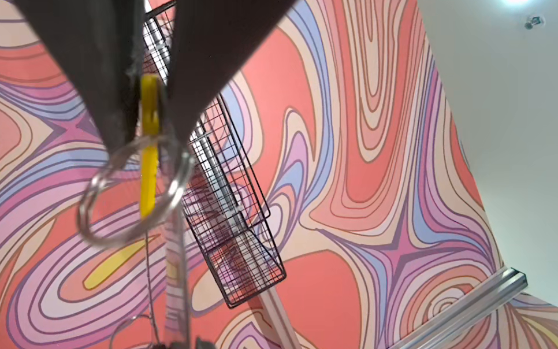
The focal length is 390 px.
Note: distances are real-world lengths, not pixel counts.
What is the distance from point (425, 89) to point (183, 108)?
33.12 inches

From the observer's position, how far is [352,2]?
0.74 metres

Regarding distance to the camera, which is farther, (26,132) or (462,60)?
(462,60)

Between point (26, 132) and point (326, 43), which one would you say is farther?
point (326, 43)

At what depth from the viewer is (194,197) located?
66.7 cm

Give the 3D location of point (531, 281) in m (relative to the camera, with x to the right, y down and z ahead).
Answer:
(0.489, 0.196, 0.983)

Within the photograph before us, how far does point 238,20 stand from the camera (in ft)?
0.19

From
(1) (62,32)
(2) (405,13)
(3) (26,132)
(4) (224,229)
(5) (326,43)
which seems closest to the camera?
(1) (62,32)

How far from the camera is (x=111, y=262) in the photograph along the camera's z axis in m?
0.62

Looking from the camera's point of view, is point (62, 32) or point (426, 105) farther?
point (426, 105)

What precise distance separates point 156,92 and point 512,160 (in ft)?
2.89

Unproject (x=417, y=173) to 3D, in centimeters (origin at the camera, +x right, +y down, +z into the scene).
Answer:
(26.1, -0.7, 88.4)

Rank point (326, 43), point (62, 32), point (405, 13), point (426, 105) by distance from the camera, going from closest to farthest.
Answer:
point (62, 32)
point (326, 43)
point (405, 13)
point (426, 105)

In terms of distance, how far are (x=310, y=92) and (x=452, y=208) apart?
40.7 cm

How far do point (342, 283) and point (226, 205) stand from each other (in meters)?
0.31

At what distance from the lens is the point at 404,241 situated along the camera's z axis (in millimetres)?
900

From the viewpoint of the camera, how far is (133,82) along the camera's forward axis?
0.276 feet

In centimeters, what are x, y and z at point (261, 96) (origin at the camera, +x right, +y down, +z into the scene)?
(-3.5, -12.9, 68.6)

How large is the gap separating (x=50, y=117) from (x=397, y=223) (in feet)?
2.27

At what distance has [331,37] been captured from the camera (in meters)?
0.73

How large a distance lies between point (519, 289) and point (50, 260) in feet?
3.10

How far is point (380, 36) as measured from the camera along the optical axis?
78.0 cm

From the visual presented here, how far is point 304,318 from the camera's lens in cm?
82.2
